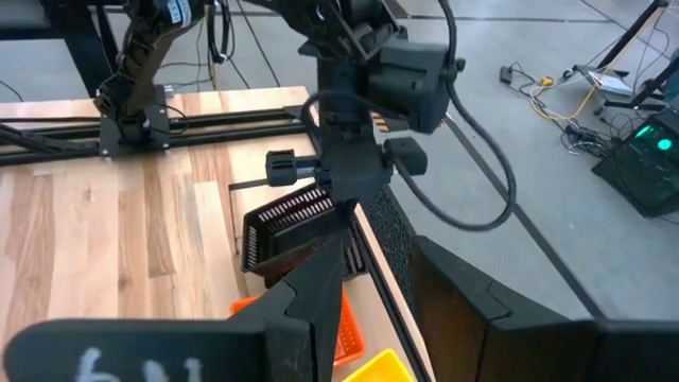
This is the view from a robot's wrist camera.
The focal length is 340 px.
is the robot's gripper to the right of the yellow basket @ (383, 364)?
a: No
b: Yes

a: No

Please state how far the yellow basket @ (383, 364) has to travel left/right, up/down and forward/back, in directions relative to the camera, to get to the red-orange basket @ (350, 350).
a: right: 42 millimeters; up: 6 millimeters; forward: 26 millimeters
b: left: 42 millimeters; up: 6 millimeters; forward: 26 millimeters

b: left: 42 millimeters; up: 6 millimeters; forward: 26 millimeters

